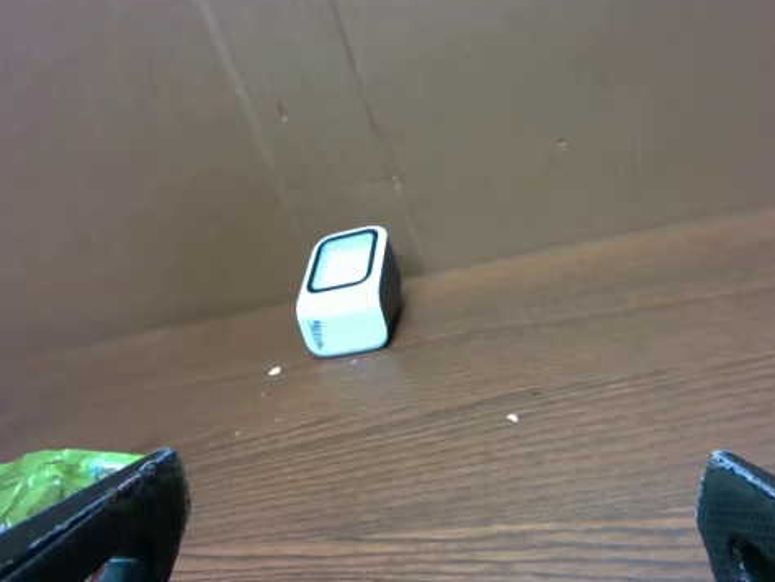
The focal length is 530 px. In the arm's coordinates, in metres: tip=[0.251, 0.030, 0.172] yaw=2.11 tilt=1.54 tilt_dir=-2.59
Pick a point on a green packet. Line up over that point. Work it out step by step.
Green packet: pixel (28, 483)
Where the gripper would land: below the image
Gap right in the image ≈ -0.353 m
Gap up in the image ≈ 0.208 m
Image right, in the arm's axes = (cos(yaw), sin(yaw)) = (cos(2.11), sin(2.11)) = (-0.513, 0.858)
Image up, in the arm's axes = (-sin(yaw), cos(yaw)) = (-0.858, -0.513)
Move = gap right × image right + gap up × image up = -0.353 × (-0.513, 0.858) + 0.208 × (-0.858, -0.513) = (0.003, -0.410) m
Goal = tip + move = (0.251, 0.030) + (0.003, -0.410) = (0.254, -0.380) m
Distance to move = √(0.003² + (-0.410)²) = 0.410 m
Lined up before moving (within 0.02 m)? 0.410 ≥ 0.02, so no
